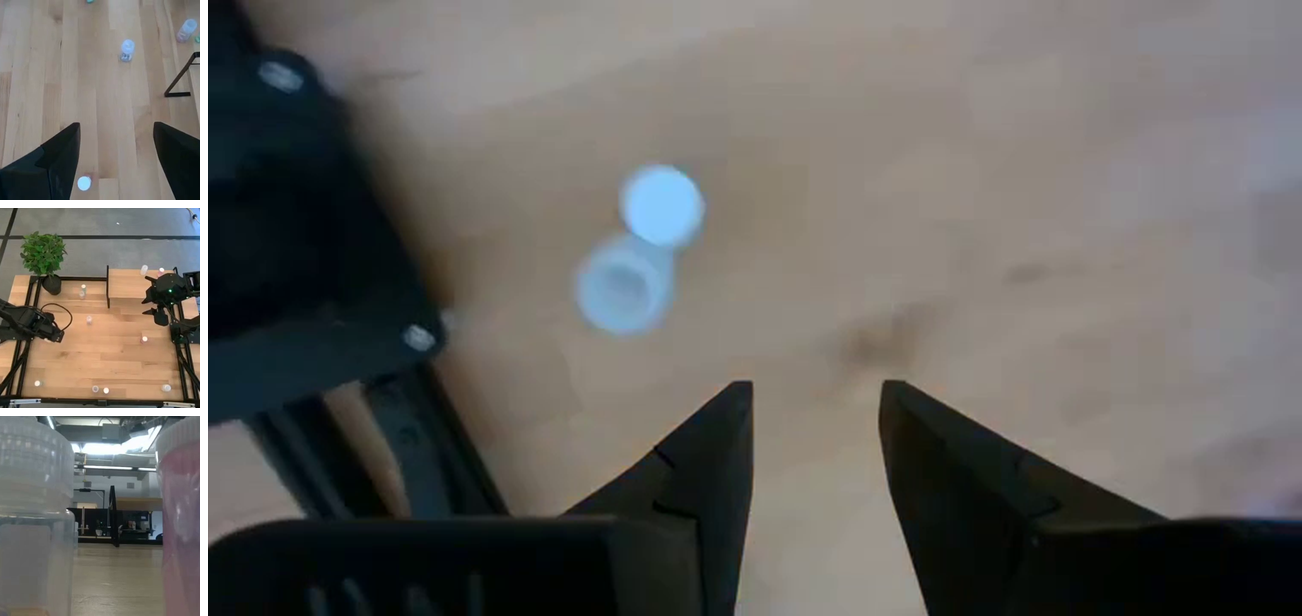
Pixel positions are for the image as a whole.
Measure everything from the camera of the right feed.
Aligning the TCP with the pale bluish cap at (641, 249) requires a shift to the left.
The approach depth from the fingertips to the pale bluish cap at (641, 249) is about 4 inches.
